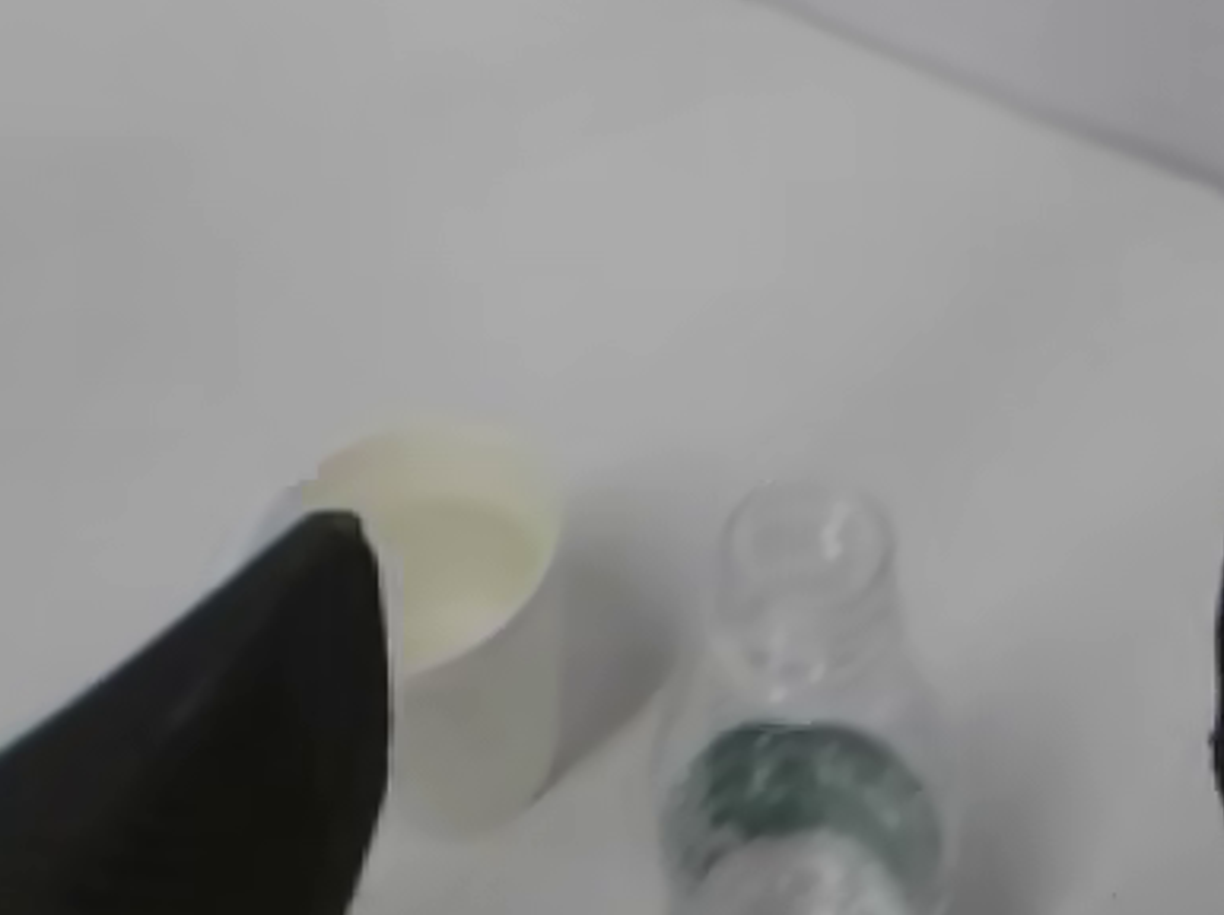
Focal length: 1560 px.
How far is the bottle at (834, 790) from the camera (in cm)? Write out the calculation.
Actual span: about 5.3 cm
Edges: (660, 802), (943, 783)
Span in the image = sqrt((943 - 660)^2 + (802 - 783)^2) = 284 px
Depth = focal length * actual span / span in the image = 1560 * 5.3 / 284 = 29.1 cm
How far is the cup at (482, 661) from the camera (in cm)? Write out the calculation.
Actual span: about 10.4 cm
Edges: (399, 429), (532, 800)
Span in the image = sqrt((532 - 399)^2 + (800 - 429)^2) = 394 px
Depth = focal length * actual span / span in the image = 1560 * 10.4 / 394 = 41.2 cm
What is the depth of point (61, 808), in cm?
7.8
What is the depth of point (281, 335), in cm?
54.9
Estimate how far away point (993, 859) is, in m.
0.397
